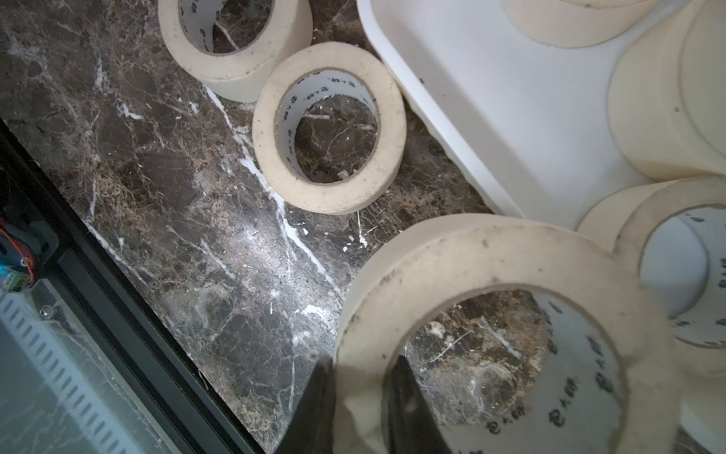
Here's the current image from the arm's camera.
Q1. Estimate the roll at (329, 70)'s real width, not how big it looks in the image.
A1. Approximately 11.5 centimeters.

